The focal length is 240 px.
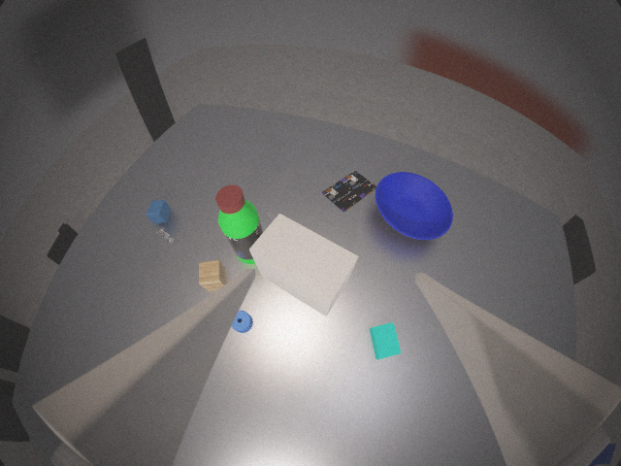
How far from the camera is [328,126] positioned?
503 mm

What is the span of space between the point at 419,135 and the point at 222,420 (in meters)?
2.486

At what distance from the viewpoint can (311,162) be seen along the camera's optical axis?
43.8cm

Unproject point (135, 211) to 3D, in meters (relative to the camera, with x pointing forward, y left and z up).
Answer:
(0.381, 0.344, 0.043)

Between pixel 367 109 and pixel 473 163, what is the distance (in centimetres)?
123.8

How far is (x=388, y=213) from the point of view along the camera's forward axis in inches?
14.59

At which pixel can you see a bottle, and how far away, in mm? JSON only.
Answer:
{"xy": [239, 221], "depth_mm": 251}

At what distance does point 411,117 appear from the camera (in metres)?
2.225

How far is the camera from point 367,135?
1.605ft

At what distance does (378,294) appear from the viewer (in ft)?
1.009

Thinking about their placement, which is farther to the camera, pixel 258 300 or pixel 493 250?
pixel 493 250

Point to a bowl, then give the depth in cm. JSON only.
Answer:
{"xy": [413, 206], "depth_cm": 38.2}

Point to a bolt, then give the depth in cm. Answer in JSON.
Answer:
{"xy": [164, 233], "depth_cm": 34.1}

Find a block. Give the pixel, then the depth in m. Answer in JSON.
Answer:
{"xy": [303, 263], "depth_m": 0.246}

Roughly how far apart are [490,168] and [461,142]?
0.421 meters

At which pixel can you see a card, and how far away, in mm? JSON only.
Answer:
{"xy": [349, 190], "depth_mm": 401}

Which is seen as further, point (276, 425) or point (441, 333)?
point (441, 333)

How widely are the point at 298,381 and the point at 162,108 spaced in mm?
2493

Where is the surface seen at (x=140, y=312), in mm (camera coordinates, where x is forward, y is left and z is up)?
(283, 257, -119)

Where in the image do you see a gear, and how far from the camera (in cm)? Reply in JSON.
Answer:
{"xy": [245, 324], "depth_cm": 26.9}

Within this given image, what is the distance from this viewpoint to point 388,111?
226.9 centimetres

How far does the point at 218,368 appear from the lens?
253 millimetres

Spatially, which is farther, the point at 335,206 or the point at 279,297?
the point at 335,206
